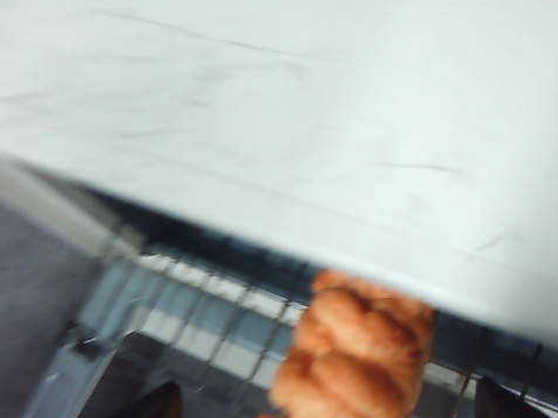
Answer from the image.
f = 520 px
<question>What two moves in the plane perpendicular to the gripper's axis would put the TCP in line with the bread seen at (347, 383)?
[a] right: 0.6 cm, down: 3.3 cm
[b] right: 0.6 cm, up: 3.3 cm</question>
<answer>[a] right: 0.6 cm, down: 3.3 cm</answer>
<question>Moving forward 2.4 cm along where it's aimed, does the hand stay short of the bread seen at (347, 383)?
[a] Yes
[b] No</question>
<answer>[a] Yes</answer>
